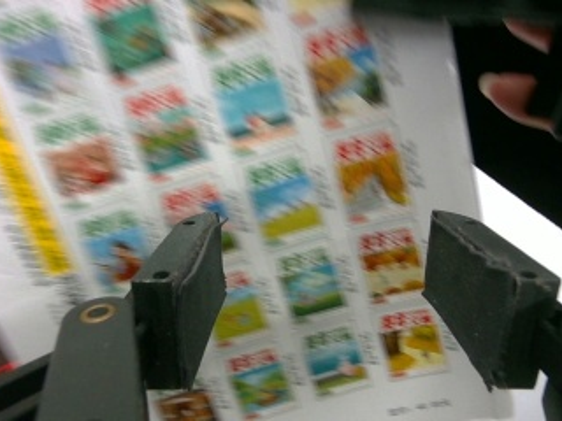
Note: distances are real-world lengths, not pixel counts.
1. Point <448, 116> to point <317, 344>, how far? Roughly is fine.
111 millimeters.
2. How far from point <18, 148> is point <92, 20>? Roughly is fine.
57 millimeters.
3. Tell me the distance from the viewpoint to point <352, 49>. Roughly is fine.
138 millimeters.
